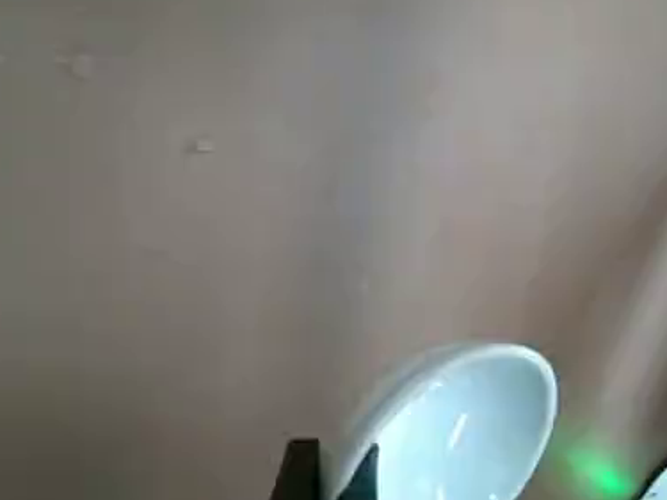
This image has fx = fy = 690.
farther from camera (the spot at pixel (361, 168) vs the crucible at pixel (452, 429)): the spot at pixel (361, 168)
depth to the spot at pixel (406, 232): 47.5 cm
the spot at pixel (18, 205) depth: 32.2 cm
farther one between the spot at pixel (586, 438) and the spot at pixel (136, 221): the spot at pixel (586, 438)
